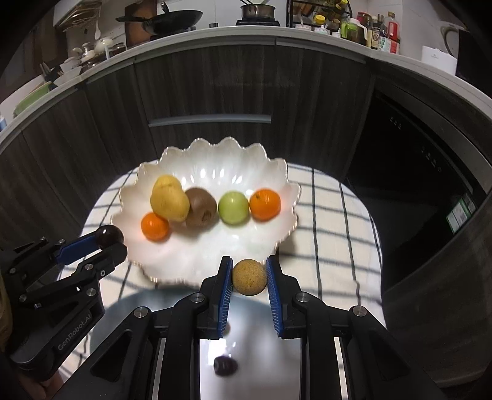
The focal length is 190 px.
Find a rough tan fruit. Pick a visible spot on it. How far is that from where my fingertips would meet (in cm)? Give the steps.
Where the fingertips would meet: at (250, 264), depth ≈ 12.9 cm
Rough tan fruit: at (249, 277), depth ≈ 10.5 cm
Forward = object depth − fingertip depth = 10.5 − 12.9 = -2.4 cm
Right of the fingertips ≈ -0.1 cm
Down from the fingertips ≈ 0.1 cm
Total distance = √(forward² + right² + down²) = √((-2.4)² + (-0.1)² + 0.1²) = 2.4 cm
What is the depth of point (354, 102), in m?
0.611
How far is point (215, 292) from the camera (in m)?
0.081
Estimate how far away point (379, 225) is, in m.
0.600
